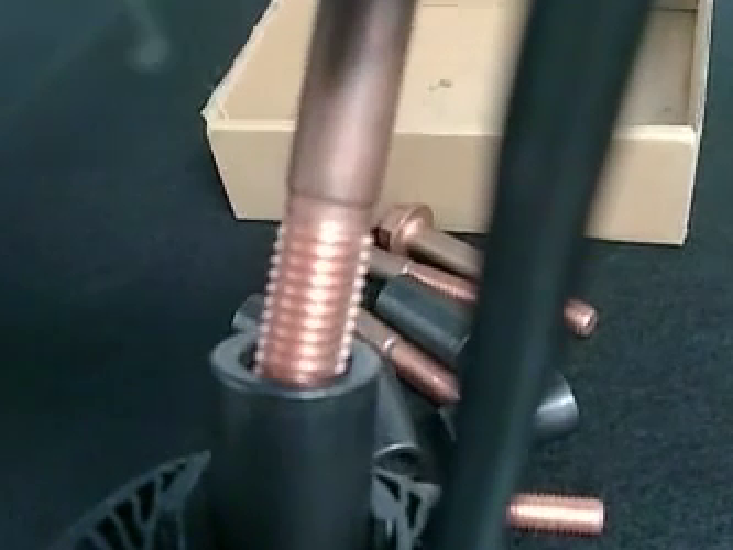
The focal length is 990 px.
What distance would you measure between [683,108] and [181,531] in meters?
0.267

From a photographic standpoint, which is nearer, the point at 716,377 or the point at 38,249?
the point at 716,377

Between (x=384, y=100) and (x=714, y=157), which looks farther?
(x=714, y=157)

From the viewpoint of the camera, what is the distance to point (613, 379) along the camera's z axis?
26.5 cm

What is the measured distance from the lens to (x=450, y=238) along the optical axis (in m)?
0.300

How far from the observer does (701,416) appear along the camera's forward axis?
0.826 ft

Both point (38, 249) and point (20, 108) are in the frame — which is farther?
point (20, 108)

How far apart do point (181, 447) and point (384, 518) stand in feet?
0.566

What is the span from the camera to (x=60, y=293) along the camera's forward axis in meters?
0.329

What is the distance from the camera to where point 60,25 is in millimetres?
469

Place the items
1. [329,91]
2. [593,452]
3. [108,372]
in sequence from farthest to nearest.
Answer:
[108,372], [593,452], [329,91]

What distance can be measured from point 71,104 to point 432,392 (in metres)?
0.231

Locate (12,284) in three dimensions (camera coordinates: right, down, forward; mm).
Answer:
(-120, 3, 335)

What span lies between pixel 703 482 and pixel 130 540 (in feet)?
0.565

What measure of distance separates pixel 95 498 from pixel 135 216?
0.120 meters

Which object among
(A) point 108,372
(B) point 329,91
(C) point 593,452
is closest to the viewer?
(B) point 329,91

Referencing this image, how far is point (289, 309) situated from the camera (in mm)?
102

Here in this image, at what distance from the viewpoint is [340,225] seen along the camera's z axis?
99 millimetres

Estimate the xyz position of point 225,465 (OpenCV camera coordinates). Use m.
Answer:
(-0.015, 0.021, 0.107)

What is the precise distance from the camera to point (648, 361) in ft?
0.879

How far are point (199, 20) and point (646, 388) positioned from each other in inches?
11.07

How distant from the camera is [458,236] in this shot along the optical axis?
0.312 m

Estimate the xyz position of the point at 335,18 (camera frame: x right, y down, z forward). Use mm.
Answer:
(-3, -24, 93)
